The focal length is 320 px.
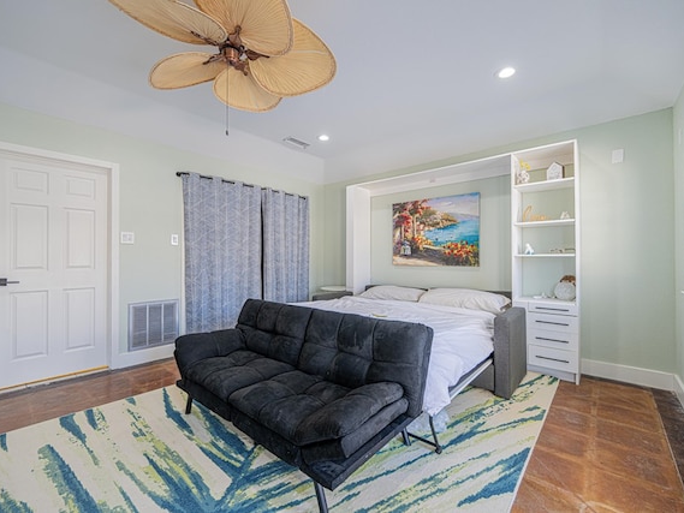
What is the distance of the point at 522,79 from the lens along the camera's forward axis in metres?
2.80

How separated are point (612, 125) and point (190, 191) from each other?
4346mm

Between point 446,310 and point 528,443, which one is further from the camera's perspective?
point 446,310

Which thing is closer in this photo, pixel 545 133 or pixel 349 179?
pixel 545 133

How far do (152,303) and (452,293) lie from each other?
332 centimetres

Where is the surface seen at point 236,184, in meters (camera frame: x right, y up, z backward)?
(-1.35, 0.92, -4.06)

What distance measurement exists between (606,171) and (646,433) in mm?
2228

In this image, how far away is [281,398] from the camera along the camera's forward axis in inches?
66.0

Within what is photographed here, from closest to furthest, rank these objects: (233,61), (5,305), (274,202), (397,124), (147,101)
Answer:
(233,61), (5,305), (147,101), (397,124), (274,202)

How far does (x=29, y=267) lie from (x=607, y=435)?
4696 mm

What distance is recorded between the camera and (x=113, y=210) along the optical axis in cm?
317

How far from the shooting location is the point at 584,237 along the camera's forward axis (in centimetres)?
316

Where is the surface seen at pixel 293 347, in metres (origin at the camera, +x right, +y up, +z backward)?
(-0.34, -0.64, -2.25)

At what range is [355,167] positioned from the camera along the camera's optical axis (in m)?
4.89

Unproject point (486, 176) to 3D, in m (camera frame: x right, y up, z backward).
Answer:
(1.68, 0.94, -3.77)

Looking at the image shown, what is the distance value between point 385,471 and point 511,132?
346cm

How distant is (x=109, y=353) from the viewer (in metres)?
3.21

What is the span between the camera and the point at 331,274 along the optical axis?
5294 millimetres

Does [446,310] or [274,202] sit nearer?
[446,310]

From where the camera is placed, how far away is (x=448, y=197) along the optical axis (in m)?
4.08

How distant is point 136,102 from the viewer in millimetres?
3130

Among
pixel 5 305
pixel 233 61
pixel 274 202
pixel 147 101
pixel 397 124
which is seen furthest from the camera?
pixel 274 202

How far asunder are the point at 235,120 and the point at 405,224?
99.4 inches
